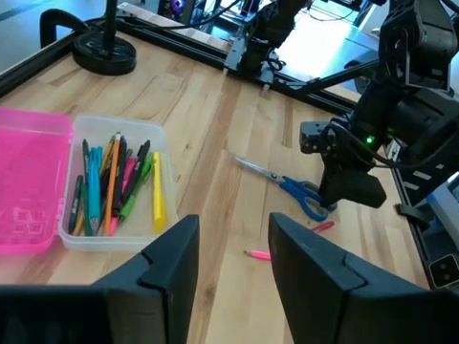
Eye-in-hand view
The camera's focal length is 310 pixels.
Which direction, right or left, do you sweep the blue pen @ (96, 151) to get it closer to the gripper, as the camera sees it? right
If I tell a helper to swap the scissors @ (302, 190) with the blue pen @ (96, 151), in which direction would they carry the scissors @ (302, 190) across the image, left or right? left
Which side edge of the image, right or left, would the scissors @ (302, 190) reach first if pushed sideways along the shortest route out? right
